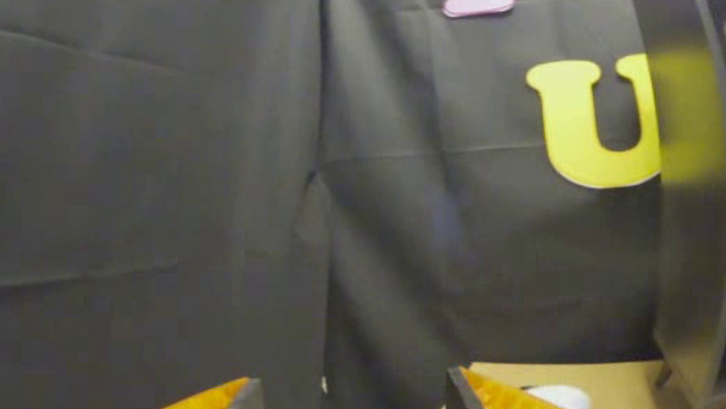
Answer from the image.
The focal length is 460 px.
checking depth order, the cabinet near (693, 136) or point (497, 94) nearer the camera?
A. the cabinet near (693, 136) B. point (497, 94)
A
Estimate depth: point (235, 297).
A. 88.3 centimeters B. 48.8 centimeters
A
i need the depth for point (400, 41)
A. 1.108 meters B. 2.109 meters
A
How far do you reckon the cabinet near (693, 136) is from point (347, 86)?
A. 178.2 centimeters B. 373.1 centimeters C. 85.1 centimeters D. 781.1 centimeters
C
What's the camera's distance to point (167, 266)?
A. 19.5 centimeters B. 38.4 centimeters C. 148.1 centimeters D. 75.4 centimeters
D
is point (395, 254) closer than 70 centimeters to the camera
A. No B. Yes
A
